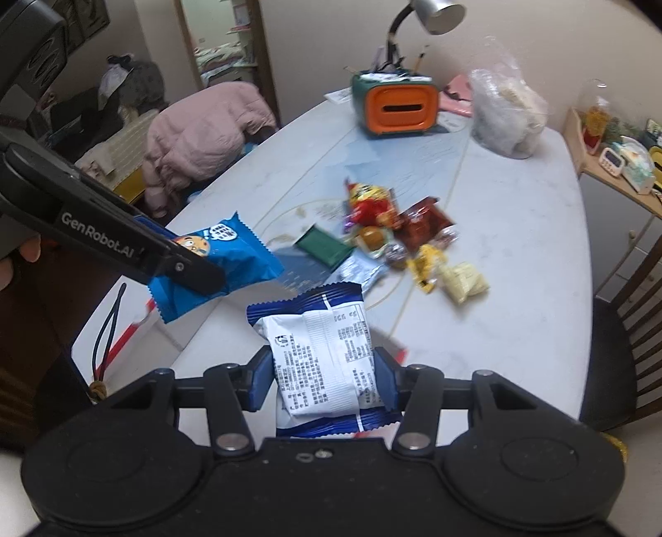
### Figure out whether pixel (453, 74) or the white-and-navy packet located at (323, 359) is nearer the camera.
white-and-navy packet located at (323, 359)

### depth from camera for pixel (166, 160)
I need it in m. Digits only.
1.026

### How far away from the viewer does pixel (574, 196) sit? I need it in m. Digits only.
0.530

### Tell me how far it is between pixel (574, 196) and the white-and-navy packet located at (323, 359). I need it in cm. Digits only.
74.7

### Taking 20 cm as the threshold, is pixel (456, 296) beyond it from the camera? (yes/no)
Yes.

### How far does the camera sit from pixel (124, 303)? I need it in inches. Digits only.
18.3

